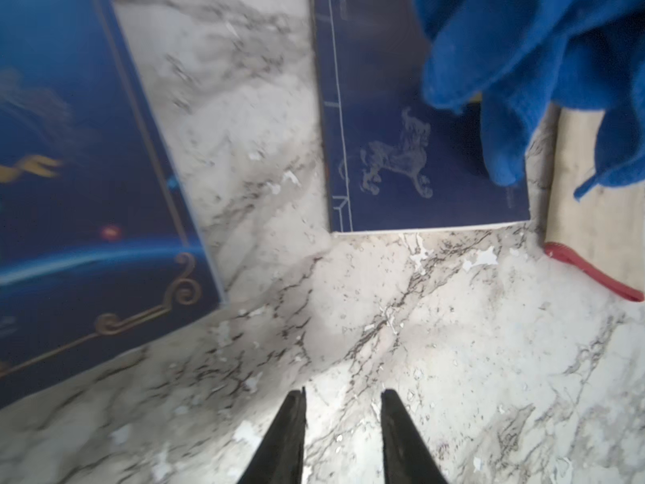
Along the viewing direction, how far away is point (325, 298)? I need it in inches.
Around 5.6 inches
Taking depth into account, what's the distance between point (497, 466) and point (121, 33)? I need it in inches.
Around 11.1 inches
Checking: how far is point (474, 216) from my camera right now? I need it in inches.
Around 6.7 inches
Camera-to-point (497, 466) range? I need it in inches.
Around 6.5 inches
